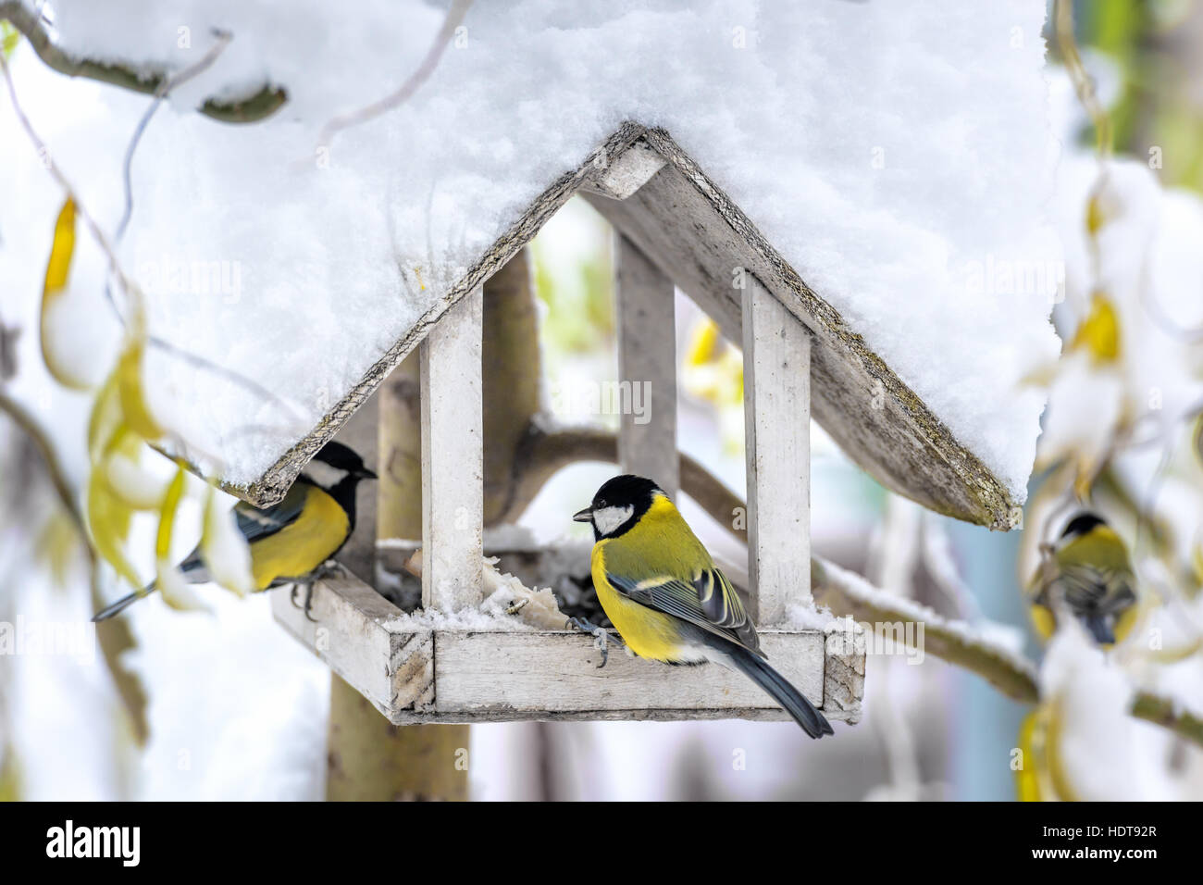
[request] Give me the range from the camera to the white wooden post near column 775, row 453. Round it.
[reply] The white wooden post near column 775, row 453 sits about 70 centimeters away.
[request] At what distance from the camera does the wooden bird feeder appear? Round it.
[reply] Its depth is about 70 centimeters.
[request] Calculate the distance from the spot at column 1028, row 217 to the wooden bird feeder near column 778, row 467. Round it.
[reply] Straight line: 14 centimeters.
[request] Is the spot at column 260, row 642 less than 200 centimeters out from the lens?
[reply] Yes.
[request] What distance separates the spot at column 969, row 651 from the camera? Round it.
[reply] Somewhere near 93 centimeters.
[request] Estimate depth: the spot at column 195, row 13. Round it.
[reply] Around 64 centimeters.
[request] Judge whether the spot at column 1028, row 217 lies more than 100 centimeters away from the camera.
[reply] No.
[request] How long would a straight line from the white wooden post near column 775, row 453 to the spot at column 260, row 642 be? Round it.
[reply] ~45 centimeters
